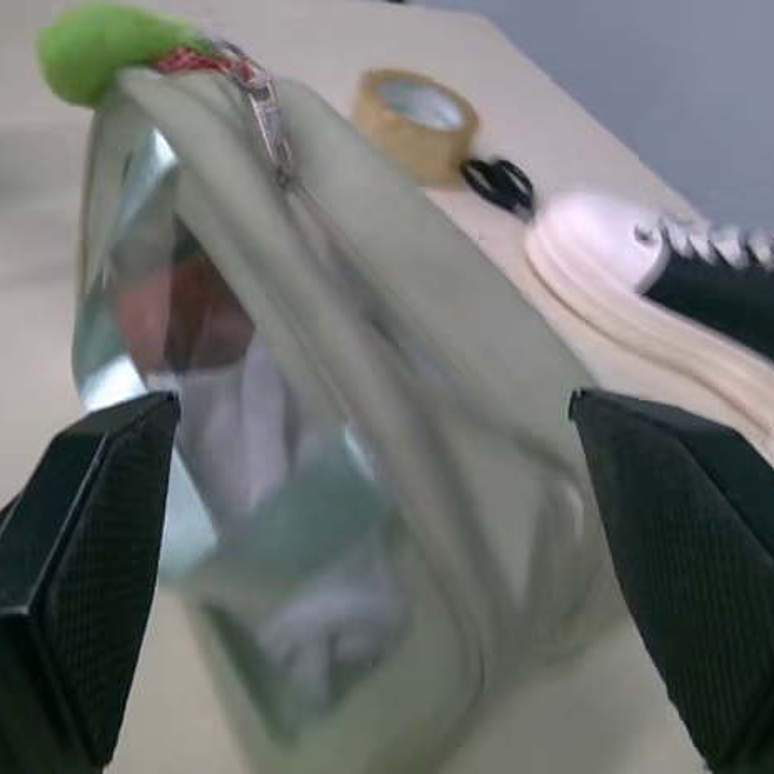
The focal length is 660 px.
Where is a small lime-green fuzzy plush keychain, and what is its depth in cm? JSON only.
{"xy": [97, 39], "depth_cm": 22.5}
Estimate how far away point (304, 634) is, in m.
0.193
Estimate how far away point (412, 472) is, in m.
0.141
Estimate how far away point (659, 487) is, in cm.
7.8
